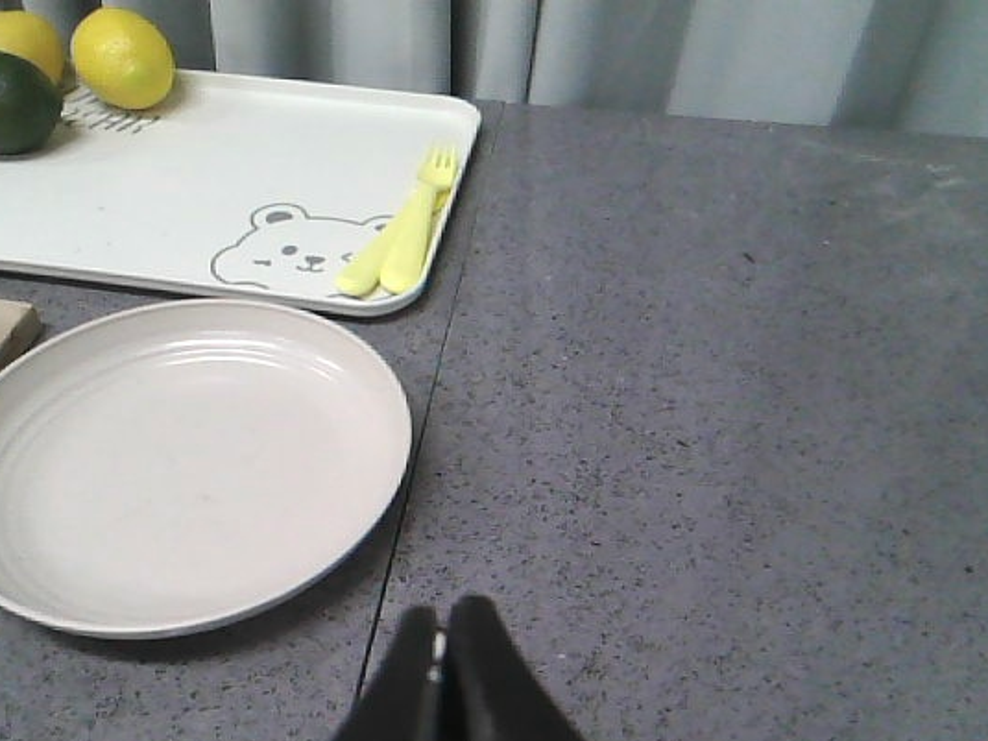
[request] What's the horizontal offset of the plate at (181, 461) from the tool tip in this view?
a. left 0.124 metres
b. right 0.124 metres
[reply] a.
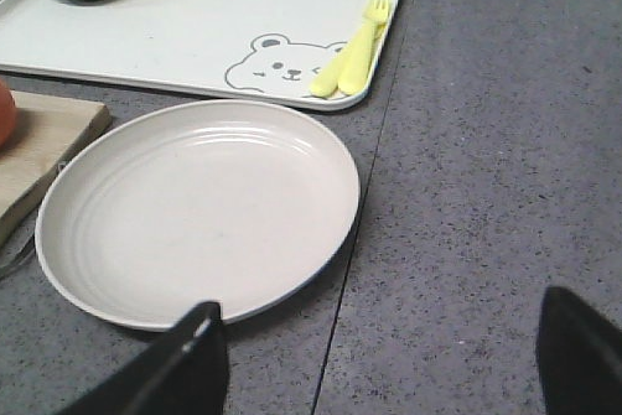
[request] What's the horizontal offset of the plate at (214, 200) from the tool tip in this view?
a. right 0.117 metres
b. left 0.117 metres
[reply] b.
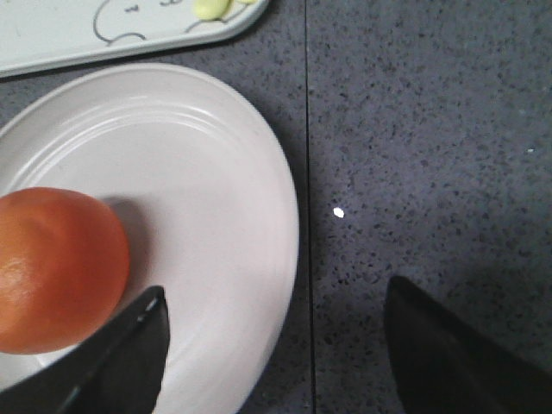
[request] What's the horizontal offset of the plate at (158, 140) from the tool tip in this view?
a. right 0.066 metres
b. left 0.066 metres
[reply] b.
